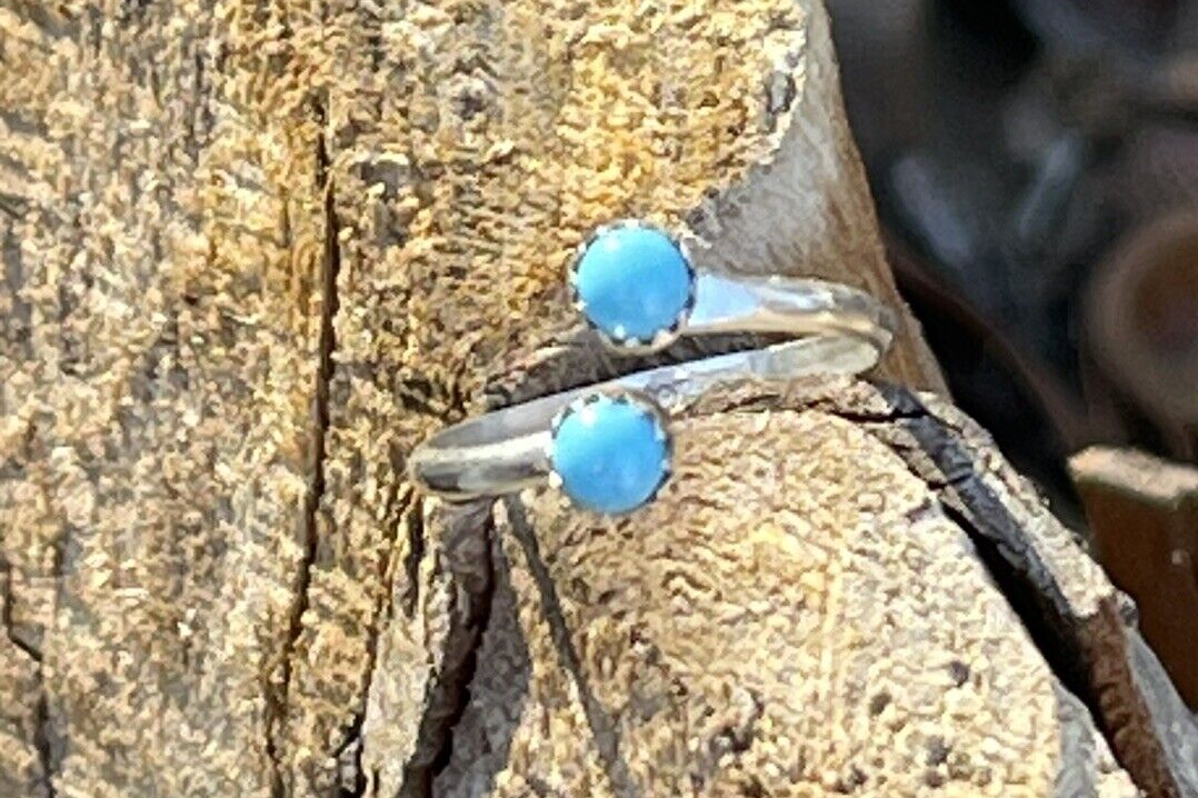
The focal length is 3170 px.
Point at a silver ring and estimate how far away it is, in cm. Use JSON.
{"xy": [648, 400], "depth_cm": 13.4}
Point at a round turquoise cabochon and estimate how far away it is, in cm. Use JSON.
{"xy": [610, 454], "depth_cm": 13.0}
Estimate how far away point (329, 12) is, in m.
0.142
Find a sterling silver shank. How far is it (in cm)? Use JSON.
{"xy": [672, 386], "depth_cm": 13.6}
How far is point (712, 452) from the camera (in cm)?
13.7
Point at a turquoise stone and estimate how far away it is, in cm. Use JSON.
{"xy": [634, 282], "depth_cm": 13.1}
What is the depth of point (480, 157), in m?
0.141
